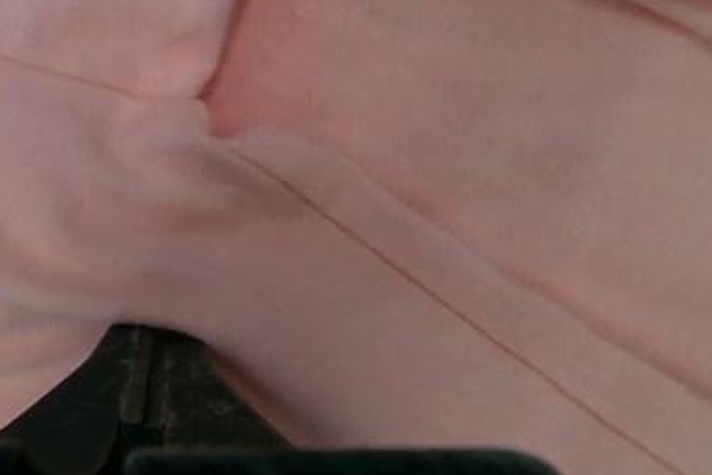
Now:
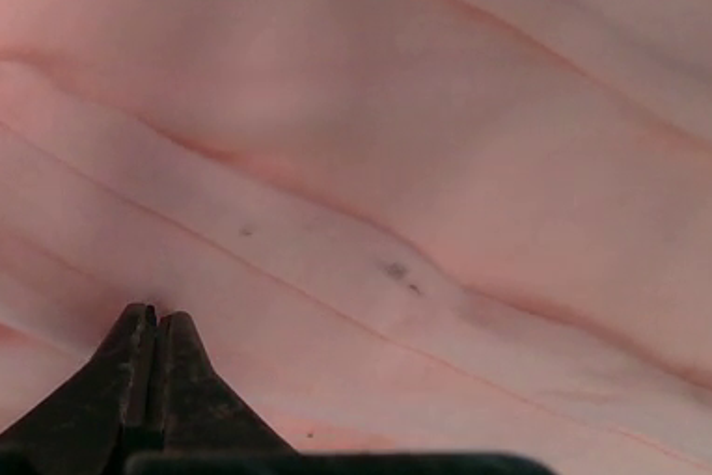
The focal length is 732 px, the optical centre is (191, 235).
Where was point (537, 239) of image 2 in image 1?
out of view
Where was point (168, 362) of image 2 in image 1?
on the gripper
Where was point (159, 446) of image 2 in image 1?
on the gripper
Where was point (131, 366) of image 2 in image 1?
on the gripper
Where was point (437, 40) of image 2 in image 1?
out of view
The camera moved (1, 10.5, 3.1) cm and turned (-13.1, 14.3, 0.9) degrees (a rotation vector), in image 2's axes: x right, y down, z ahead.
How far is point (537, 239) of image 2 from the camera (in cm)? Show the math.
Match in image 1: out of view, so can't triangulate
Estimated depth ≈ 16.6 cm
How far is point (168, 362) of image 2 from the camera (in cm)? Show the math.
Match in image 1: it moves with the camera, so can't triangulate
Estimated depth ≈ 10.7 cm
